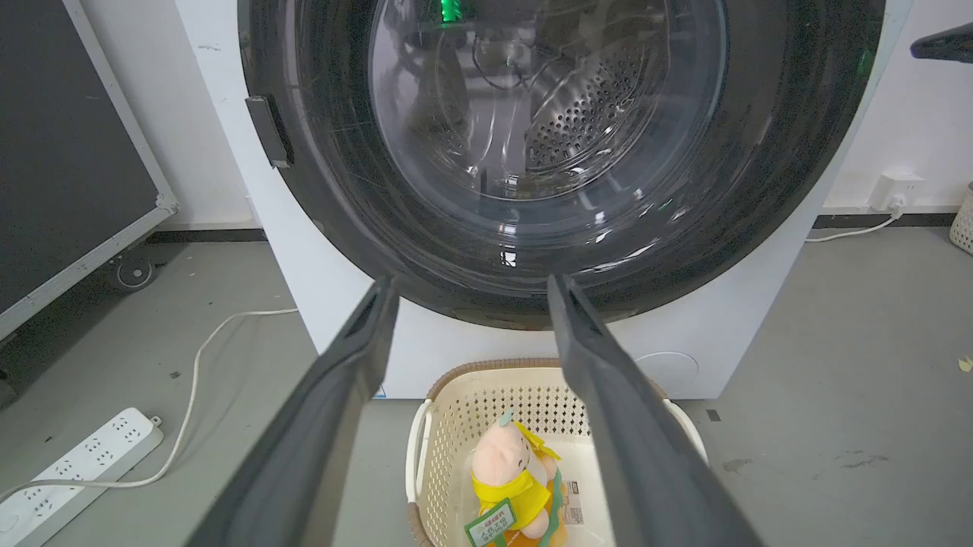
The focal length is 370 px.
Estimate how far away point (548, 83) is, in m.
0.355
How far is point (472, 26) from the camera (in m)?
0.323
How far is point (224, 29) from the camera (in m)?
0.301
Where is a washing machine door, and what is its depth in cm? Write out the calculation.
Location: (768, 191)
Edges: (274, 165), (827, 165)
Size in the image = 827 - 274 = 553 px
Real size ~ 47.5 cm
Depth = focal length * real size / size in the image = 370 * 47.5 / 553 = 31.8 cm
